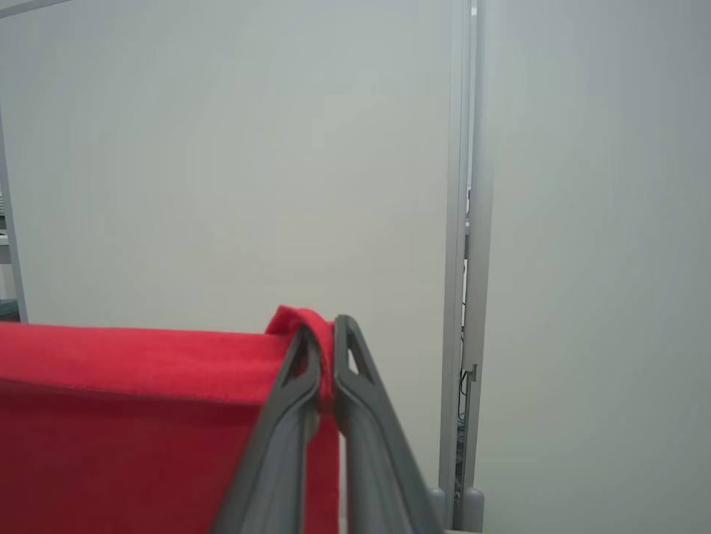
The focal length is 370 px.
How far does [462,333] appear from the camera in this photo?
674 mm

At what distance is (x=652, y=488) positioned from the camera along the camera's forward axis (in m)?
0.643

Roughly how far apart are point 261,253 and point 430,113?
0.383 metres

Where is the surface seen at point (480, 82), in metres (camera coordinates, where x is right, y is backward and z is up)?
(0.197, -0.624, 0.292)

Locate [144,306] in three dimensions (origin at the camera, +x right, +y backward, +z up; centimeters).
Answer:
(-44.4, -73.4, -8.3)

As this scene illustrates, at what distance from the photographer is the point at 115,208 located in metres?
0.722

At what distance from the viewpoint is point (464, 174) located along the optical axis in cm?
64.6

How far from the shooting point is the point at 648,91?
0.590m

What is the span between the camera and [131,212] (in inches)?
28.29

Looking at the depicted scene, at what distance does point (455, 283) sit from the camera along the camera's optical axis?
664mm

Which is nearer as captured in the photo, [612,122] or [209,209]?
[612,122]

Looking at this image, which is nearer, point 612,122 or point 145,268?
point 612,122

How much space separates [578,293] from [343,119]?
1.615 feet

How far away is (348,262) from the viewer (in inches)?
26.75

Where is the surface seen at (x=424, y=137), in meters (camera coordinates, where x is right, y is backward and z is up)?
(0.113, -0.644, 0.215)

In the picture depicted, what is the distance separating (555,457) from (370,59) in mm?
769

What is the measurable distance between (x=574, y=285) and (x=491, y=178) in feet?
0.734

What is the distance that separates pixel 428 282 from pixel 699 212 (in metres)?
0.418

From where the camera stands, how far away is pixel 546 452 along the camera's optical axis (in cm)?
66.5

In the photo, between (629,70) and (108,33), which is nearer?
(629,70)

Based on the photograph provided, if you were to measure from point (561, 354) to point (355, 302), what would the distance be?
1.194ft
